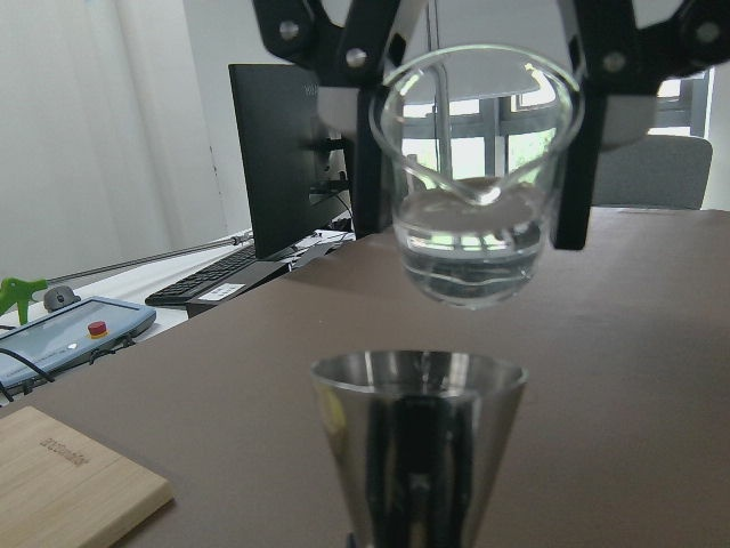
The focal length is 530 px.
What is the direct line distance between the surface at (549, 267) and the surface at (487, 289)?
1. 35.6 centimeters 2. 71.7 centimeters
2. 71.7 centimeters
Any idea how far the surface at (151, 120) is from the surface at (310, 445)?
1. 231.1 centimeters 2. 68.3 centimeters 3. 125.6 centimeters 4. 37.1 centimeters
1. 231.1 centimeters
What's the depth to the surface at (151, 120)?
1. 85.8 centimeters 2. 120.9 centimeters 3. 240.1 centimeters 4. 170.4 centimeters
3. 240.1 centimeters
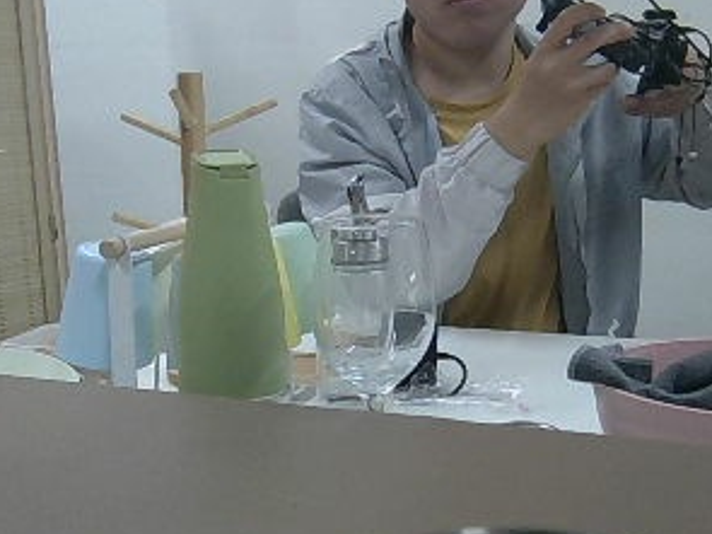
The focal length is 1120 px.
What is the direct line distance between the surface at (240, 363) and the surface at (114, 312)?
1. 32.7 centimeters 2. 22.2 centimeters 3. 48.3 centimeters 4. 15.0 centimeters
4. 15.0 centimeters
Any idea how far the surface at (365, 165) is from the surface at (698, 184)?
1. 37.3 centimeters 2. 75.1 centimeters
1. 37.3 centimeters
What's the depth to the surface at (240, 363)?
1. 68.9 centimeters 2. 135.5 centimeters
1. 68.9 centimeters
